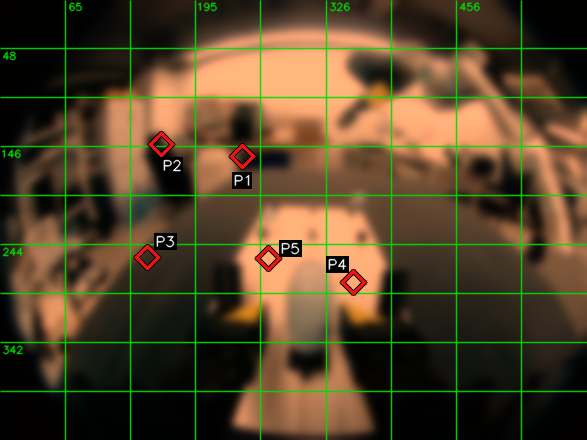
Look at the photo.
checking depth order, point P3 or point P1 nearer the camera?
point P3
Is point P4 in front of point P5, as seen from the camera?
yes
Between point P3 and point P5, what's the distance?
17.7cm
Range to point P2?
150.3cm
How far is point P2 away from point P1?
124.9cm
